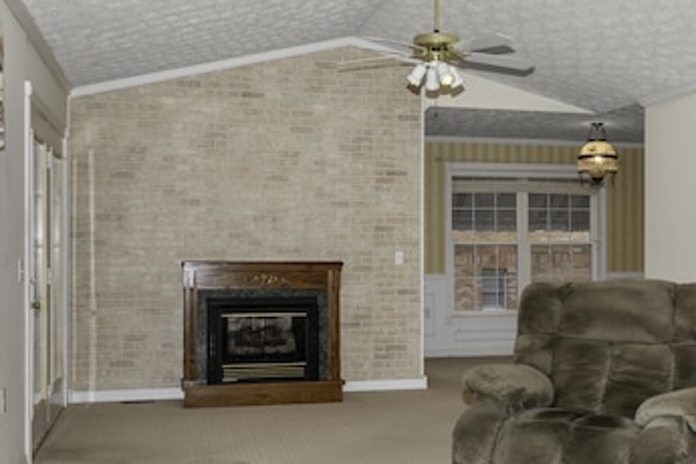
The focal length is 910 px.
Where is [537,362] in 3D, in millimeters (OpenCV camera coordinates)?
(855, 587, 4058)

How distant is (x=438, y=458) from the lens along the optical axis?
513cm

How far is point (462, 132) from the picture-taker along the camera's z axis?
32.8 feet

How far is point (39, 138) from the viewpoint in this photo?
545 cm

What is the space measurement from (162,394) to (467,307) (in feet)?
14.4

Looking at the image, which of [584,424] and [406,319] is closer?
[584,424]

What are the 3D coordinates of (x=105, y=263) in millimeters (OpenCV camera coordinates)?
(-1930, 255, 7357)

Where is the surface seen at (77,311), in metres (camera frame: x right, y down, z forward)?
(-2.14, 0.64, 7.29)

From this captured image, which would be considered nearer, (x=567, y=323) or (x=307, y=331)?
(x=567, y=323)

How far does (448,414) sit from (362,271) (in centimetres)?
166

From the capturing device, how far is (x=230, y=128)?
299 inches

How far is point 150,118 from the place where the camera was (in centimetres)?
749

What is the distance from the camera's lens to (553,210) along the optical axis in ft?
35.8

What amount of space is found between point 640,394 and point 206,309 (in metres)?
4.00

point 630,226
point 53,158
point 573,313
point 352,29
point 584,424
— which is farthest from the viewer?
point 630,226

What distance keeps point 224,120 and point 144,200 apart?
93 cm

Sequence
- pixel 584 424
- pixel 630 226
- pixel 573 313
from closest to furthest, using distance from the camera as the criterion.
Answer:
1. pixel 584 424
2. pixel 573 313
3. pixel 630 226

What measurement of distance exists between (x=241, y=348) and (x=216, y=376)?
29 centimetres

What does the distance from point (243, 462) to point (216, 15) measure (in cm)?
286

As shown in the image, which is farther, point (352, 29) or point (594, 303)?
point (352, 29)

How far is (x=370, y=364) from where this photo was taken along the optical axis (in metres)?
7.78

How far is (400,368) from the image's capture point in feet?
25.8

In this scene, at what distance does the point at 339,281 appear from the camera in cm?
739
